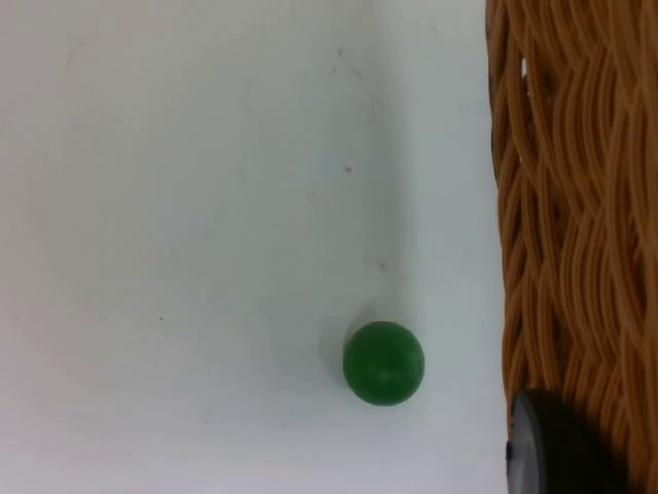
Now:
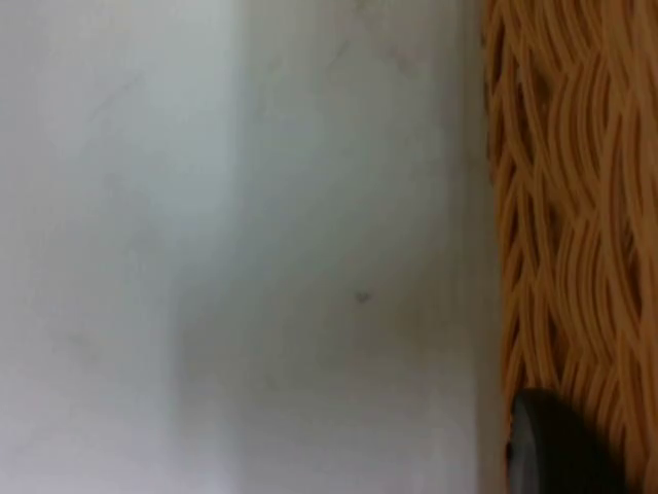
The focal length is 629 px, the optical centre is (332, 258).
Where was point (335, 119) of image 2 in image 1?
[333, 93]
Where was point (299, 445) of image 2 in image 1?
[322, 222]
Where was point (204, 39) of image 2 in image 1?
[282, 61]
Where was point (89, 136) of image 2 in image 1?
[243, 94]
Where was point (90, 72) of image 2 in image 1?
[244, 72]
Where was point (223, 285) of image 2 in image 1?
[291, 154]
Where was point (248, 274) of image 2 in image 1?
[300, 151]
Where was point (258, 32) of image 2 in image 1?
[302, 59]
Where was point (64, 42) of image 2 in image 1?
[235, 61]
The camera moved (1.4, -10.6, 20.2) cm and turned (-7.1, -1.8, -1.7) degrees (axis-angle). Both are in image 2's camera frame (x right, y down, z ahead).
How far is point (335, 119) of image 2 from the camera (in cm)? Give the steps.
Same point in image 1: (333, 93)
Lens distortion: small
Corrected for the turn = (333, 93) rotated by (7.1, 1.8, 1.7) degrees = (360, 7)
Disparity in y = 7 - 119 = -112 px
Pixels from centre = 7 - 258 = -251 px
Depth = (focal length * move down - pixels from centre * move ahead) / disparity = (629 * (-10.6) - (-251) * 20.2) / (-112) = (-6667.4 - (-5070.2)) / (-112) = -1597.2 / (-112) = 14.3 cm
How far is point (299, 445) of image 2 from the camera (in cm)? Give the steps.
Same point in image 1: (322, 222)
Lens distortion: small
Corrected for the turn = (322, 222) rotated by (7.1, 1.8, 1.7) degrees = (344, 143)
Disparity in y = 143 - 445 = -302 px
Pixels from centre = 143 - 258 = -115 px
Depth = (focal length * move down - pixels from centre * move ahead) / disparity = (629 * (-10.6) - (-115) * 20.2) / (-302) = (-6667.4 - (-2323)) / (-302) = -4344.4 / (-302) = 14.4 cm
